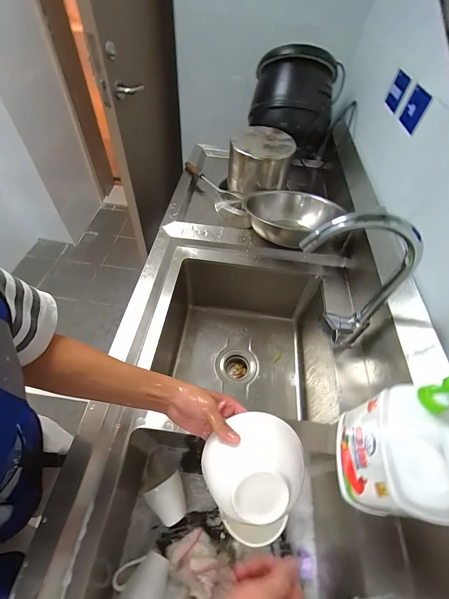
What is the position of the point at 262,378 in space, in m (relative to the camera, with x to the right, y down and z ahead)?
(0.118, 0.242, 0.810)

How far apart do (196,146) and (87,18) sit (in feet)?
1.67

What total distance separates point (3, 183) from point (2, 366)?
1735mm

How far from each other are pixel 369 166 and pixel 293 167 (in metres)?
0.38

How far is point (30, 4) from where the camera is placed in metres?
1.42

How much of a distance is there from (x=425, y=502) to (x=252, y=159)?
2.774ft

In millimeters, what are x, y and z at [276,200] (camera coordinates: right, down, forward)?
(170, -328, 869)

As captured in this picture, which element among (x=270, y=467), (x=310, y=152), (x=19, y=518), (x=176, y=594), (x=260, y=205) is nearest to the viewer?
(x=270, y=467)

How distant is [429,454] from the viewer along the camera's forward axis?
0.30 metres

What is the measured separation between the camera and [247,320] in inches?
36.19

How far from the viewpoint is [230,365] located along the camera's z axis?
0.87 m

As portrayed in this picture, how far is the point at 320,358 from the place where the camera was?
692 millimetres

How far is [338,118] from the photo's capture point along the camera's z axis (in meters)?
1.00

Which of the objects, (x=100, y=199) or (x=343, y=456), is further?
(x=100, y=199)

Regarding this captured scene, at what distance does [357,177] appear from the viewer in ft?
3.49

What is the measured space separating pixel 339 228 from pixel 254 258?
1.282 feet

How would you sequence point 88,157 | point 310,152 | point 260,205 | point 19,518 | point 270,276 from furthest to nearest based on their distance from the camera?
point 88,157
point 310,152
point 260,205
point 270,276
point 19,518

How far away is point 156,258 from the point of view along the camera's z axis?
72.1 centimetres

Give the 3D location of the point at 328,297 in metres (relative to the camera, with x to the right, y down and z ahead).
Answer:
(0.285, -0.006, 0.722)

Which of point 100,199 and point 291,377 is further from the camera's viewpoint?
point 100,199

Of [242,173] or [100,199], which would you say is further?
[100,199]

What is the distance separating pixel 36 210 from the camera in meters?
1.60

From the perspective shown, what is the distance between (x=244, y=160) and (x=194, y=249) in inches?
13.49
